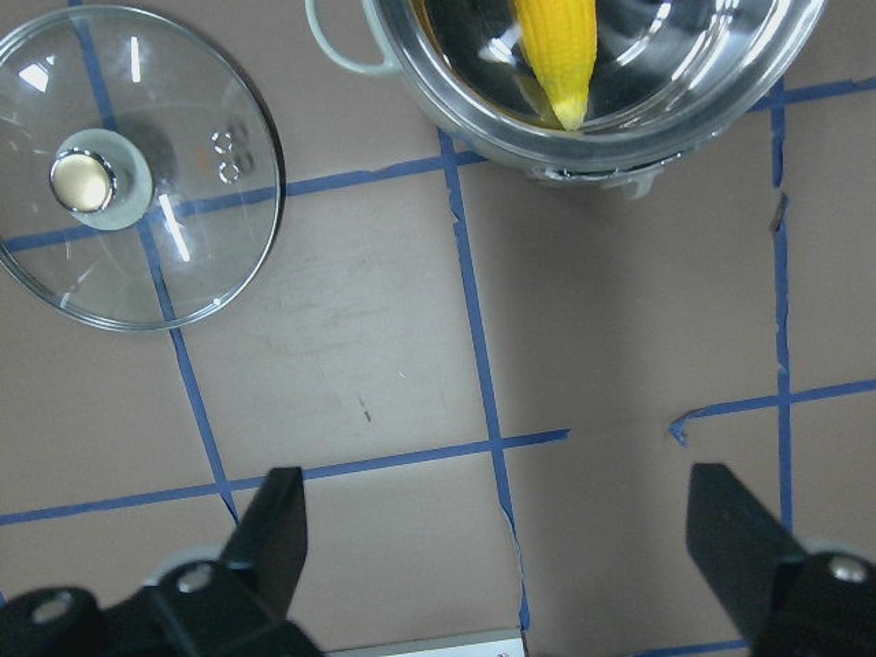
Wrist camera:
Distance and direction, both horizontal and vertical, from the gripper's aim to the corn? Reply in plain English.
Aligning the claw with the corn in the gripper's frame takes 45 millimetres right and 163 millimetres up.
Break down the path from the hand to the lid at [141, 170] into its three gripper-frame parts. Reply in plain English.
The displacement from the fingertips to the lid at [141, 170] in the end-effector frame is 236 millimetres left, 86 millimetres up and 311 millimetres forward.
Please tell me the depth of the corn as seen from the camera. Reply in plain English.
The distance from the camera to the corn is 369 millimetres.
